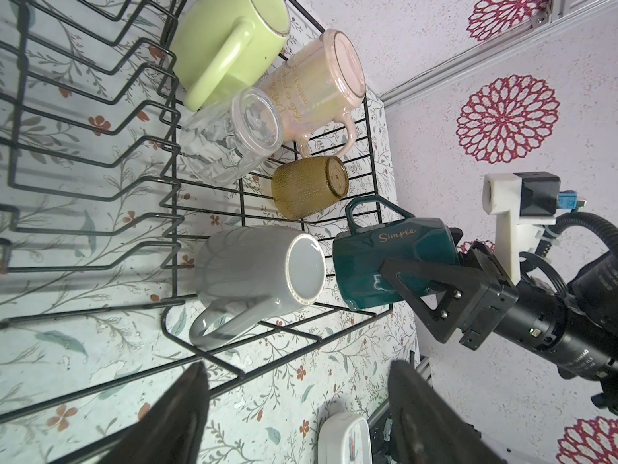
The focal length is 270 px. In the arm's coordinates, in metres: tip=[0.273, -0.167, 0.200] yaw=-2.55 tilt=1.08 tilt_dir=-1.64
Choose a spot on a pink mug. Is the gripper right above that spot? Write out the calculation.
Pink mug: pixel (315, 88)
Spot straight below the gripper: (127, 340)
Error right in the image ≈ 0.108 m
Error up in the image ≈ 0.238 m
Image right, in the arm's axes = (cos(yaw), sin(yaw)) = (cos(-2.55), sin(-2.55)) = (-0.830, -0.558)
Image up, in the arm's axes = (-sin(yaw), cos(yaw)) = (0.558, -0.830)
Move = error right × image right + error up × image up = 0.108 × (-0.830, -0.558) + 0.238 × (0.558, -0.830) = (0.043, -0.258) m
Goal = tip + move = (0.273, -0.167) + (0.043, -0.258) = (0.316, -0.425) m
Distance to move = √(0.043² + (-0.258)²) = 0.262 m
Lined up (within 0.02 m)? 0.262 ≥ 0.02, so no
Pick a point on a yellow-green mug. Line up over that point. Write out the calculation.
Yellow-green mug: pixel (230, 37)
Spot straight below the gripper: (127, 340)
Error right in the image ≈ 0.005 m
Error up in the image ≈ 0.217 m
Image right, in the arm's axes = (cos(yaw), sin(yaw)) = (cos(-2.55), sin(-2.55)) = (-0.830, -0.558)
Image up, in the arm's axes = (-sin(yaw), cos(yaw)) = (0.558, -0.830)
Move = error right × image right + error up × image up = 0.005 × (-0.830, -0.558) + 0.217 × (0.558, -0.830) = (0.117, -0.183) m
Goal = tip + move = (0.273, -0.167) + (0.117, -0.183) = (0.390, -0.350) m
Distance to move = √(0.117² + (-0.183)²) = 0.217 m
Already lined up (within 0.02 m)? 0.217 ≥ 0.02, so no
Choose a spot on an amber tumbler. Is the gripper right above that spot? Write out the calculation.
Amber tumbler: pixel (310, 182)
Spot straight below the gripper: (127, 340)
Error right in the image ≈ 0.151 m
Error up in the image ≈ 0.161 m
Image right, in the arm's axes = (cos(yaw), sin(yaw)) = (cos(-2.55), sin(-2.55)) = (-0.830, -0.558)
Image up, in the arm's axes = (-sin(yaw), cos(yaw)) = (0.558, -0.830)
Move = error right × image right + error up × image up = 0.151 × (-0.830, -0.558) + 0.161 × (0.558, -0.830) = (-0.035, -0.218) m
Goal = tip + move = (0.273, -0.167) + (-0.035, -0.218) = (0.238, -0.385) m
Distance to move = √((-0.035)² + (-0.218)²) = 0.221 m
Lined up (within 0.02 m)? 0.221 ≥ 0.02, so no
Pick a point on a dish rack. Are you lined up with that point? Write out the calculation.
Dish rack: pixel (26, 5)
Spot straight below the gripper: (127, 340)
Error right in the image ≈ -0.107 m
Error up in the image ≈ 0.228 m
Image right, in the arm's axes = (cos(yaw), sin(yaw)) = (cos(-2.55), sin(-2.55)) = (-0.830, -0.558)
Image up, in the arm's axes = (-sin(yaw), cos(yaw)) = (0.558, -0.830)
Move = error right × image right + error up × image up = -0.107 × (-0.830, -0.558) + 0.228 × (0.558, -0.830) = (0.216, -0.130) m
Goal = tip + move = (0.273, -0.167) + (0.216, -0.130) = (0.489, -0.297) m
Distance to move = √(0.216² + (-0.130)²) = 0.252 m
Lined up (within 0.02 m)? 0.252 ≥ 0.02, so no
